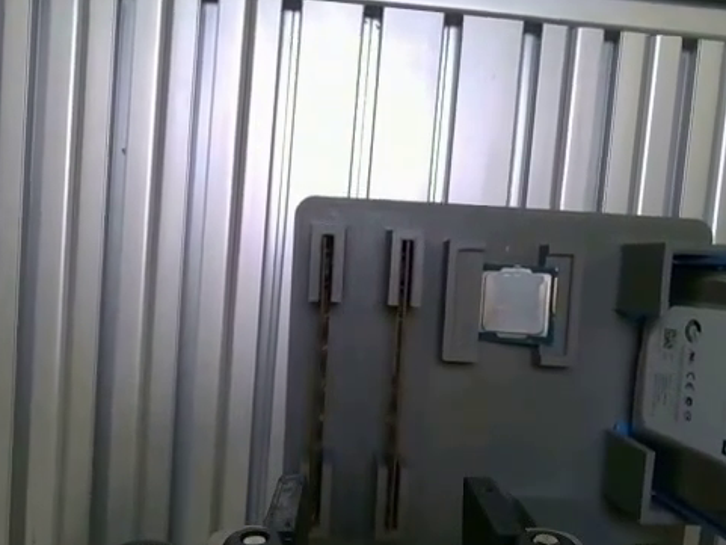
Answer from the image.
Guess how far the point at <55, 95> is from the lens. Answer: 11.2 inches
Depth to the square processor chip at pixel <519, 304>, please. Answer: 11.1 inches
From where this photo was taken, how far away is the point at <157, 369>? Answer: 11.3 inches
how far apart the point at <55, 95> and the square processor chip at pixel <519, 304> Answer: 9.5 inches
